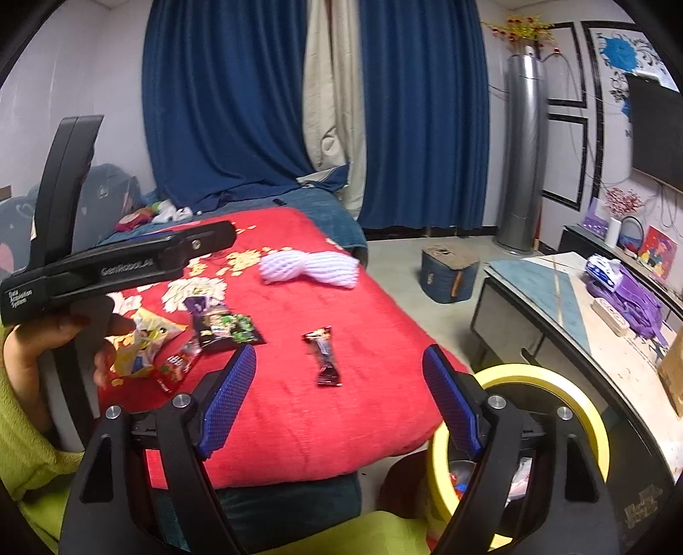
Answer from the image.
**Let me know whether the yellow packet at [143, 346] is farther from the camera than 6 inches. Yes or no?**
Yes.

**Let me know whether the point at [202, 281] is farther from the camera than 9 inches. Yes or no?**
Yes.

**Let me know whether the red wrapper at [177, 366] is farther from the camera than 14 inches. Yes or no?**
No.

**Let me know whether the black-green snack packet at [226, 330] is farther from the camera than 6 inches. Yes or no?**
Yes.

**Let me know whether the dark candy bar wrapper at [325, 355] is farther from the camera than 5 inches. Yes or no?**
Yes.

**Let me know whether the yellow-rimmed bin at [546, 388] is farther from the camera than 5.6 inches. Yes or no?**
Yes.

